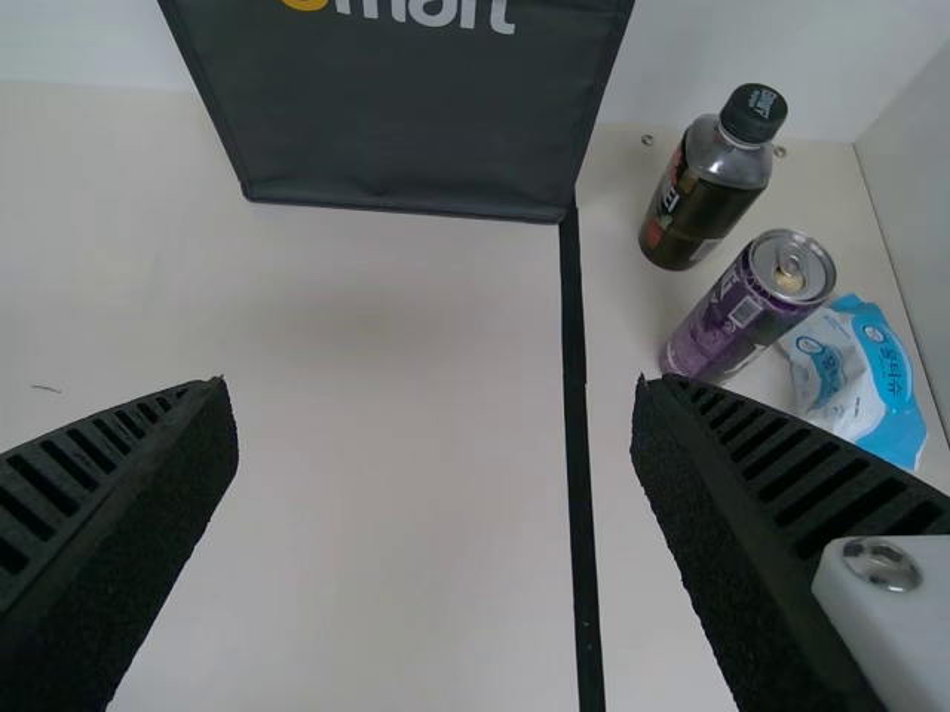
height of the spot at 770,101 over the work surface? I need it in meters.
It's 0.159 meters up.
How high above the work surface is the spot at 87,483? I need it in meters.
It's 0.348 meters up.
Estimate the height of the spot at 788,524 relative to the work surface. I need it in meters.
Its height is 0.358 meters.
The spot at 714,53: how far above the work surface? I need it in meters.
Its height is 0.084 meters.
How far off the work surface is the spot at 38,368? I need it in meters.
It's 0.000 meters up.
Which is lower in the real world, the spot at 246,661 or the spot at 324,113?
The spot at 246,661 is lower.
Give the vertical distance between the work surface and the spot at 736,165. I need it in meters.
It's 0.125 meters up.
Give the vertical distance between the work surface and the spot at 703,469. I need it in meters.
It's 0.352 meters up.
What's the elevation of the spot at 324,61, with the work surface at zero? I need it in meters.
It's 0.150 meters up.
